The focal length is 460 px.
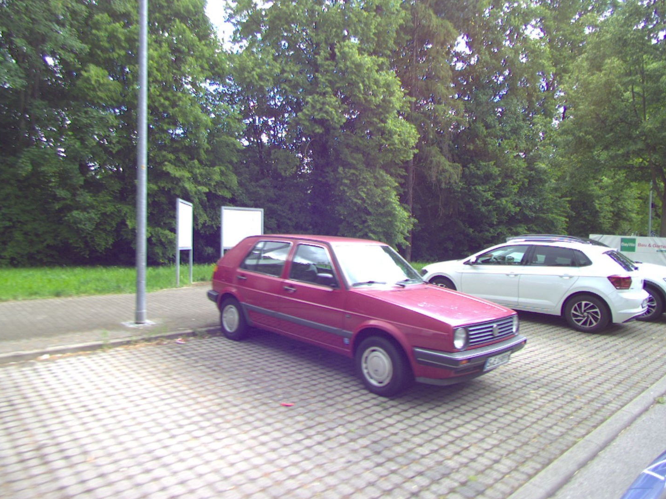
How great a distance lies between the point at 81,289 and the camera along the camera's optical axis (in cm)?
873

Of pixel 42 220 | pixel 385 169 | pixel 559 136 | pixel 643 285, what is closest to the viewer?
pixel 643 285

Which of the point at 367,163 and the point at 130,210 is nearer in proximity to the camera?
the point at 130,210

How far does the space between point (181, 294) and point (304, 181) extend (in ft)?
49.8

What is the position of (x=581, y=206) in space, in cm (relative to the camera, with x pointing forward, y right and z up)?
(3207, 1626, 273)

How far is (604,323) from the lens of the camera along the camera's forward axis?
7921 mm

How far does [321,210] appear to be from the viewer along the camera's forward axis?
25.3m

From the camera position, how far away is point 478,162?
87.9ft

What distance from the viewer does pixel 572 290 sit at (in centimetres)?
824

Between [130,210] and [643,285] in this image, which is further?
[130,210]

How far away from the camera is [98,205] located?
16906 millimetres

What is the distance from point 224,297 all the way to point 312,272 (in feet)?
4.69

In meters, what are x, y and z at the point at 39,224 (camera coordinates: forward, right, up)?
(17.79, -12.00, 1.00)

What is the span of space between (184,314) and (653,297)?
7.88 metres

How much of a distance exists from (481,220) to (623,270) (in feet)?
69.0

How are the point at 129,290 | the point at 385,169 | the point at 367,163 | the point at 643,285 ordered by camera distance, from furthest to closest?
the point at 367,163 > the point at 385,169 > the point at 129,290 > the point at 643,285

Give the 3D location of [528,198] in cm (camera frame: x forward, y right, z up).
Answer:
(2770, 1114, 284)

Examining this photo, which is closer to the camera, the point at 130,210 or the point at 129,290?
the point at 129,290

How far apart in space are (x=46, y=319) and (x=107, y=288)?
9.96 feet

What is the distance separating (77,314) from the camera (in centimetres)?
654

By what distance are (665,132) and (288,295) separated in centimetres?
1331

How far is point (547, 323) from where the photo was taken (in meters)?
8.47

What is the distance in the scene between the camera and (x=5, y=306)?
22.4ft
